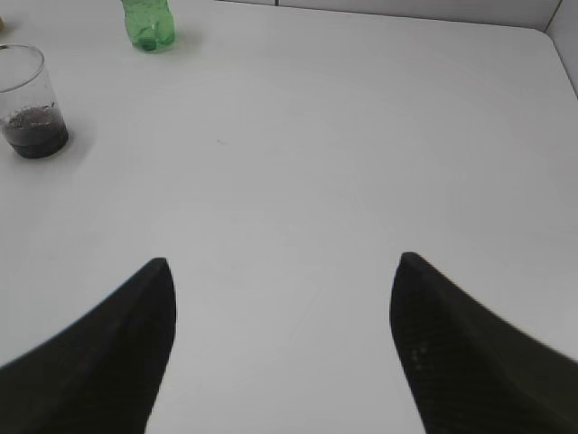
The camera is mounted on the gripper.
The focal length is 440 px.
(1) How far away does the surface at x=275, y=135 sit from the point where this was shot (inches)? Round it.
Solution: I'd say 19 inches.
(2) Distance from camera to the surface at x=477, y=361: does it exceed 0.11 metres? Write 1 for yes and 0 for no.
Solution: 0
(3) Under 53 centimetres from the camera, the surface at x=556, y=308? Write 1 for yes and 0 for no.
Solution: 1
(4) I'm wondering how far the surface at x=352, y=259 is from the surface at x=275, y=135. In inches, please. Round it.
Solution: About 7 inches, straight-line.
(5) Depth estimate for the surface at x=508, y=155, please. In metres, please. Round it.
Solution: I'd estimate 0.46 metres.
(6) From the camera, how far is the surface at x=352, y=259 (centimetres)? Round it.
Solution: About 38 centimetres from the camera.
